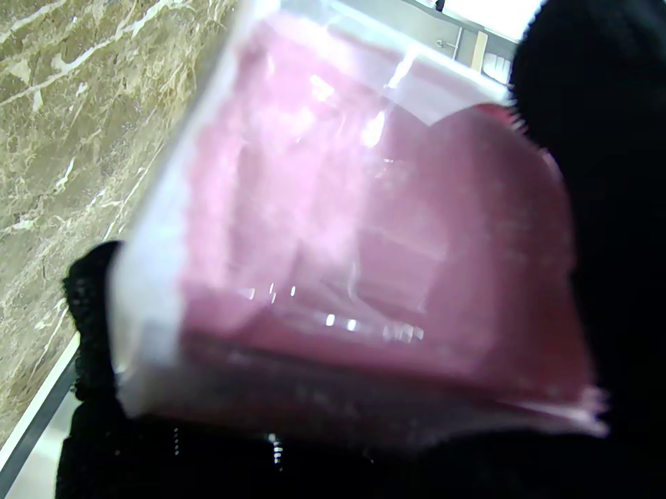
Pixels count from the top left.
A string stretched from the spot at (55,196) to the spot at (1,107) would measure 98 mm.
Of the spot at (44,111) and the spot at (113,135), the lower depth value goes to the spot at (44,111).
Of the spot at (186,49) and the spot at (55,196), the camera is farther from the spot at (186,49).
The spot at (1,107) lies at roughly 224 mm from the camera.
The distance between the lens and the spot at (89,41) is 269 mm.
